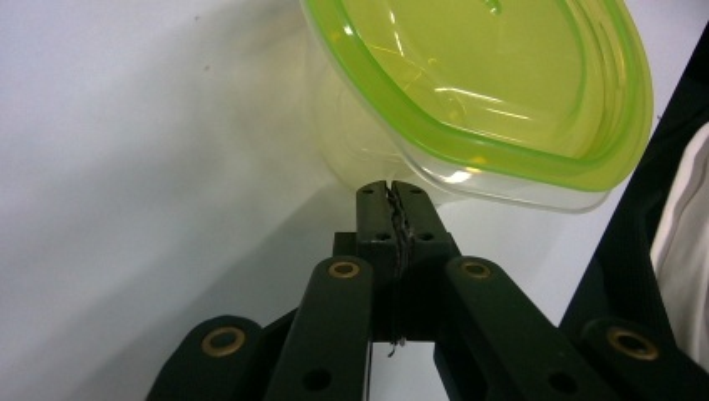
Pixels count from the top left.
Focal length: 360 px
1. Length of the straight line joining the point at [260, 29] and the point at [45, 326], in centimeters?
11.7 centimeters
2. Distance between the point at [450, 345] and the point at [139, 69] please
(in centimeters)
12.4 centimeters
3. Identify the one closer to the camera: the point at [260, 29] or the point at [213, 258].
The point at [213, 258]
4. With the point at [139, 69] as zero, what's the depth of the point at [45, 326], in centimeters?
-2.9 centimeters
